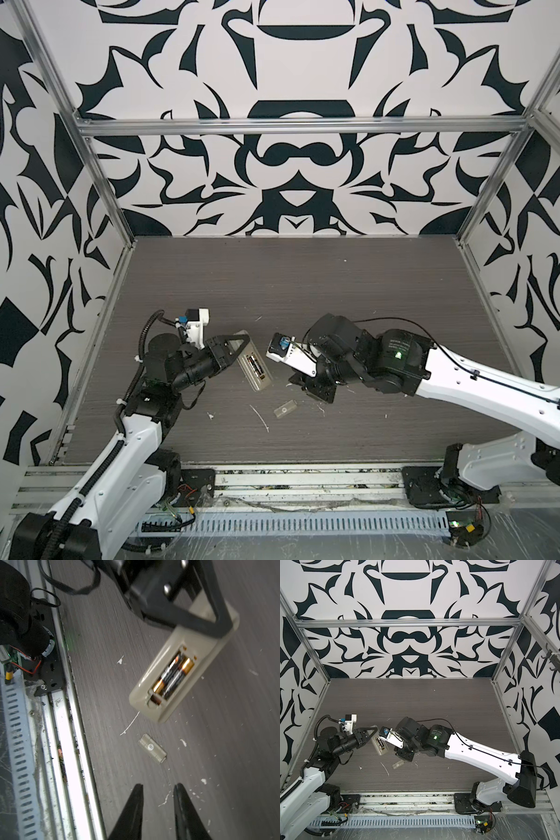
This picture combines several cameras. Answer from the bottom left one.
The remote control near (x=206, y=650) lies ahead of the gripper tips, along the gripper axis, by 9.4 cm.
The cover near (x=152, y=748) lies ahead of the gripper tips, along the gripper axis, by 17.0 cm.
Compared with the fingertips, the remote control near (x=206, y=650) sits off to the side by 4.8 cm right.
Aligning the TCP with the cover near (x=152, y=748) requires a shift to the left.
